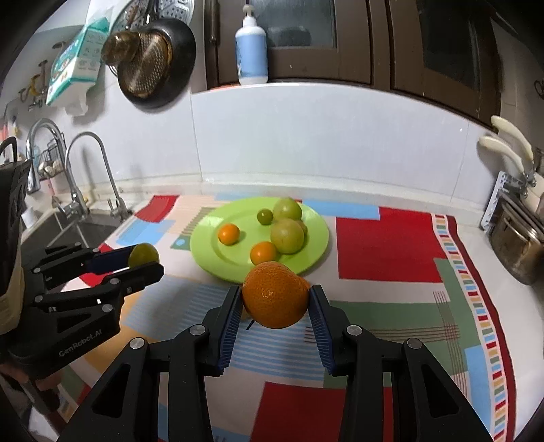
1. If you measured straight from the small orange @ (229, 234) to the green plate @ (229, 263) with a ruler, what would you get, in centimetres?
4.7 cm.
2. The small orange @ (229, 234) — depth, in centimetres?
31.2 cm.
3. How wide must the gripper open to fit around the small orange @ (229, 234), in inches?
1.3 in.
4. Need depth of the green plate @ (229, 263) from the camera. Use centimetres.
28.9 cm.
